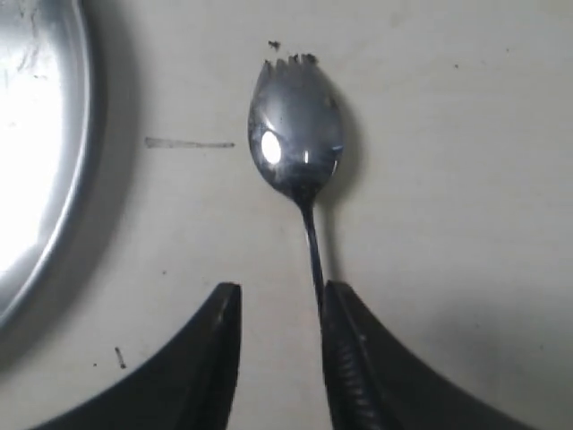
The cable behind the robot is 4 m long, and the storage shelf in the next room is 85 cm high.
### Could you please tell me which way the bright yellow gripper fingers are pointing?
They're black, and they point upward.

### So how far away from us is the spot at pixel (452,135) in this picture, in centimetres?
Around 17.6 centimeters

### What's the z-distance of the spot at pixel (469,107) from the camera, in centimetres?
Around 17.7 centimeters

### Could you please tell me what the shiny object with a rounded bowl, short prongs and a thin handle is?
A metal spork.

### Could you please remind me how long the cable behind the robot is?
The cable behind the robot is 4 m long.

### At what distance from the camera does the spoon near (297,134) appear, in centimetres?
Around 16.7 centimeters

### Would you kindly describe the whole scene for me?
A metal spork lies on a pale surface with a few dark marks on it. Part of a round, silvery metal dish is visible at the left edge. Two dark gripper fingers reach in from the bottom, close to the spork's handle.

